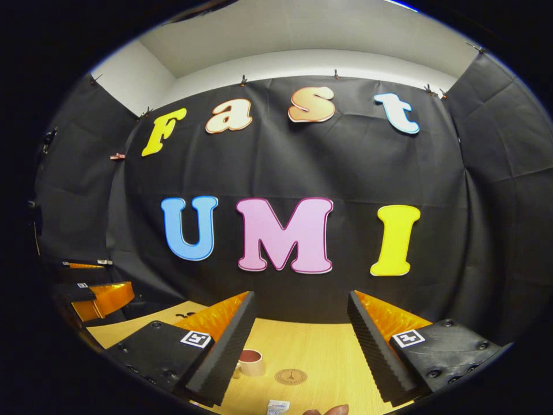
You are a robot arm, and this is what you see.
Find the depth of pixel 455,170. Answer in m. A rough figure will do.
0.50m
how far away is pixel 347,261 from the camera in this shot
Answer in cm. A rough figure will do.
60cm
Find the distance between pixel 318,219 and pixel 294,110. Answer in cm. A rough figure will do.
53cm
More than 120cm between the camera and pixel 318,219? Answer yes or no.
no
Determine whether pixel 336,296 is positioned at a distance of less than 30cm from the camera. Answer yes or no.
no
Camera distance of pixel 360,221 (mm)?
598mm
